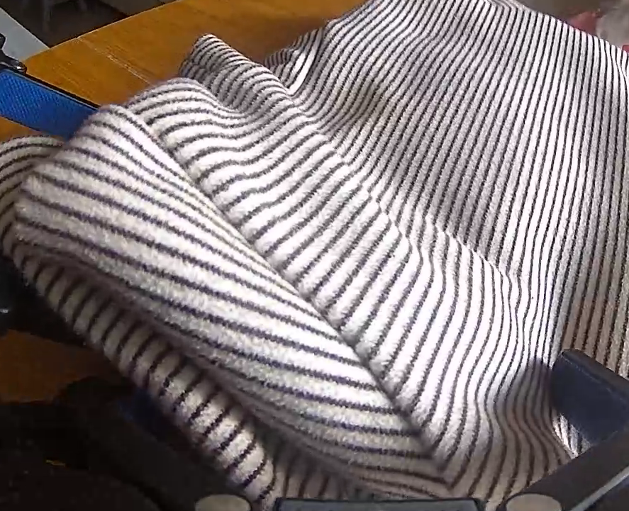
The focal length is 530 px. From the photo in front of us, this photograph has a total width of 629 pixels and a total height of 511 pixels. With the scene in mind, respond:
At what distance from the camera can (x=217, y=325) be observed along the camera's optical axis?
0.101 meters

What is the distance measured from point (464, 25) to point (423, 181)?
119 millimetres

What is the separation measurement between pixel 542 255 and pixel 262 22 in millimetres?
270

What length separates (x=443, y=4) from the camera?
256 millimetres

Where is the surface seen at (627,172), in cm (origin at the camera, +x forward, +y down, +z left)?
(19.0, -3.4, -12.9)

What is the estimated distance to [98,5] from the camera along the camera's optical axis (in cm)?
160.4

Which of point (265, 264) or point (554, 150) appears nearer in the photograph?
point (265, 264)

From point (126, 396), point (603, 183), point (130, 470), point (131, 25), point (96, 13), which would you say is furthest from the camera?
point (96, 13)

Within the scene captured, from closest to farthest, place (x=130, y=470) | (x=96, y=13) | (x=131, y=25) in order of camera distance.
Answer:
(x=130, y=470)
(x=131, y=25)
(x=96, y=13)

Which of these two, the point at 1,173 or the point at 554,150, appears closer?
the point at 1,173

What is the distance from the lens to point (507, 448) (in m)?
0.110

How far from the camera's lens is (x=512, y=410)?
0.119 meters

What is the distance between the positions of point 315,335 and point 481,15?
0.219 meters

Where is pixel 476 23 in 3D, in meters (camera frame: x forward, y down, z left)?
(0.247, -0.121, -0.082)

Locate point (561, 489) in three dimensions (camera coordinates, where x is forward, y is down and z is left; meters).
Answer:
(0.058, 0.031, -0.031)

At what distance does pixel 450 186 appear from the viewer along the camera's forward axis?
180mm

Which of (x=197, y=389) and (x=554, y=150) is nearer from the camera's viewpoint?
(x=197, y=389)

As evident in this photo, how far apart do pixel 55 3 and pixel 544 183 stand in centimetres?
194.9

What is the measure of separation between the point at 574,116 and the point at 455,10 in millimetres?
91

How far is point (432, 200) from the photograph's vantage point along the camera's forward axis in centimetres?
17.6

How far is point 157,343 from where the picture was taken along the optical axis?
4.18 inches

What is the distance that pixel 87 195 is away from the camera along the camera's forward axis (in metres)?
0.099

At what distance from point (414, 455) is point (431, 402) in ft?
0.041
